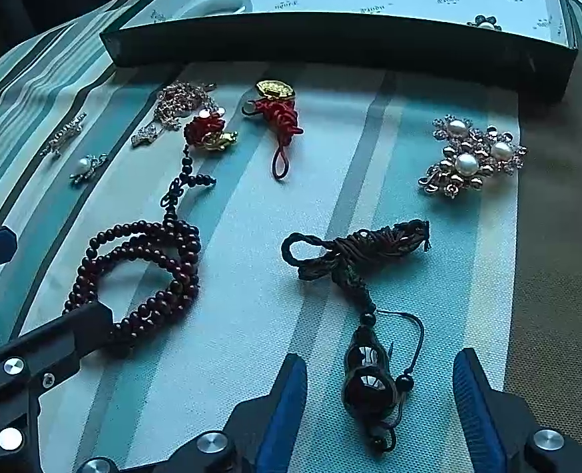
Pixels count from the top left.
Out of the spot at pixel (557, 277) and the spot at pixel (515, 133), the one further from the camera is the spot at pixel (515, 133).
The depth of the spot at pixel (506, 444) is 7 cm.
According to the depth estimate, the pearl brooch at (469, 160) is 15 cm from the camera.
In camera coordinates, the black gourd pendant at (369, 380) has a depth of 11 cm.
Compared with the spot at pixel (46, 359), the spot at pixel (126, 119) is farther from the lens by 14 cm.
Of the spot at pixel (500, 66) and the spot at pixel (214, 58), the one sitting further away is the spot at pixel (214, 58).
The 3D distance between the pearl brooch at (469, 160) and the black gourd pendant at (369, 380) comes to 9 cm.
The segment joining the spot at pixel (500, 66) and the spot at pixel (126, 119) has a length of 23 cm.
